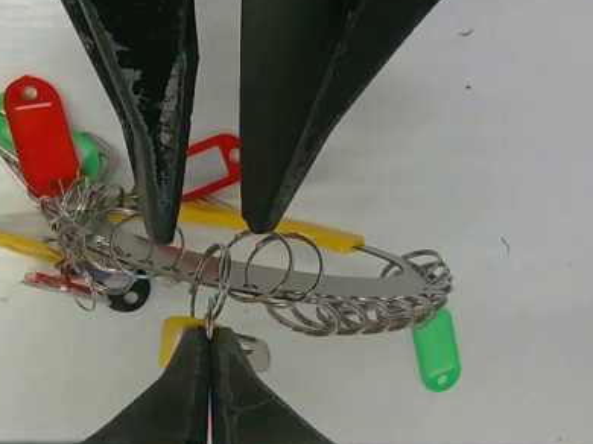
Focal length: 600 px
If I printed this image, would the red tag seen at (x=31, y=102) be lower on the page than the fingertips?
No
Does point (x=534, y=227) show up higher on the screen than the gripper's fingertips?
Yes
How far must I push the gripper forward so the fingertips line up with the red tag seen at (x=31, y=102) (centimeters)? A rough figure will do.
Approximately 11 centimeters
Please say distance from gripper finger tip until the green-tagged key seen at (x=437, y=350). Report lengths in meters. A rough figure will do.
Approximately 0.19 meters
